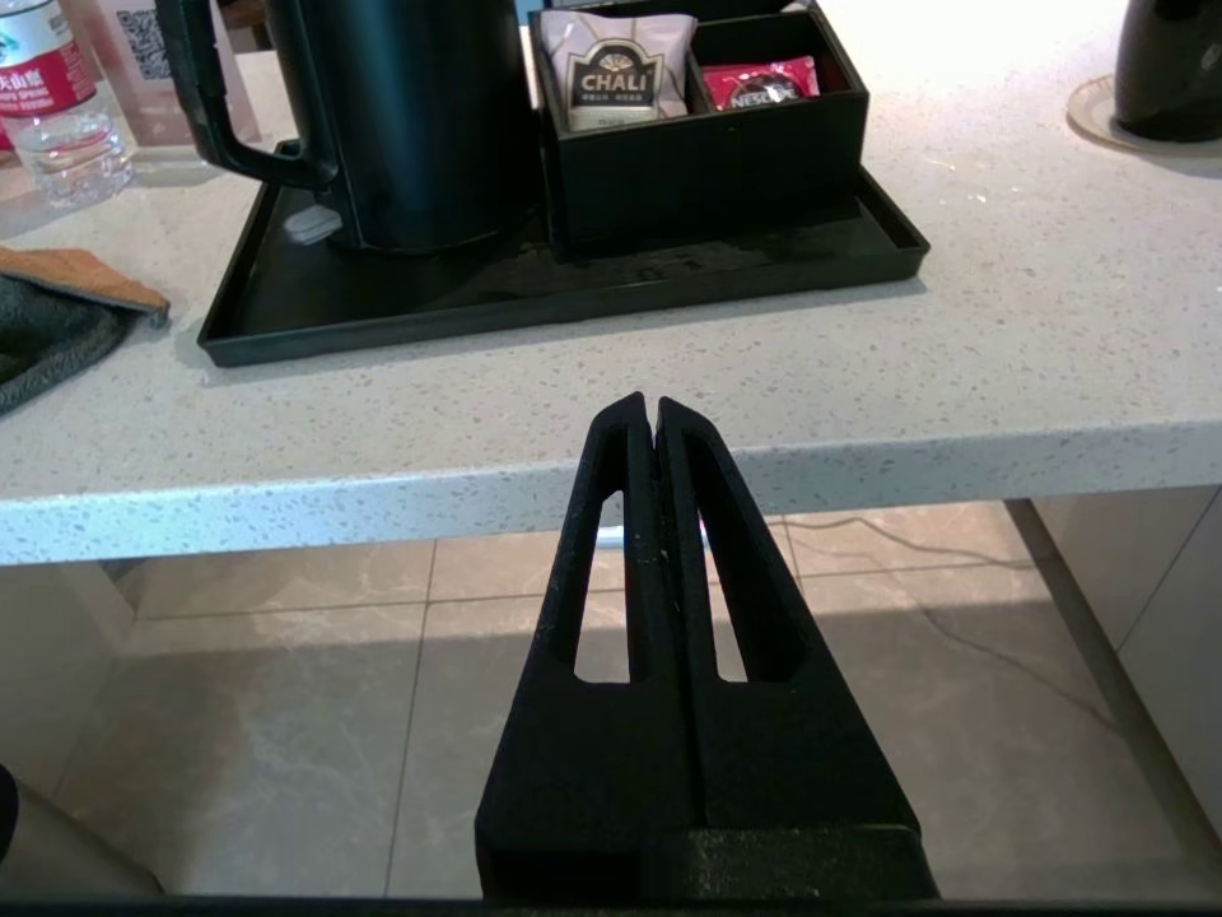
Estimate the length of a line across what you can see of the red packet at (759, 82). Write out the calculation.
Physical size ≈ 6.2 cm
Edges: (708, 89), (815, 75)
Size in the image = √((815 − 708)² + (89 − 75)²) = 108 px
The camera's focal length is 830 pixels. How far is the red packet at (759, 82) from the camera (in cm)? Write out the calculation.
Distance = focal length × physical size ÷ size in the image = 830 × 6.2 ÷ 108 = 47.6 cm
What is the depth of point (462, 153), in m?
0.445
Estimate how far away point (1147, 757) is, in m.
1.116
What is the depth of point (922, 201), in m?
0.472
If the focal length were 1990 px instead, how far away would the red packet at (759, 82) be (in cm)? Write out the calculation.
Distance = focal length × physical size ÷ size in the image = 1990 × 6.2 ÷ 108 = 114.2 cm
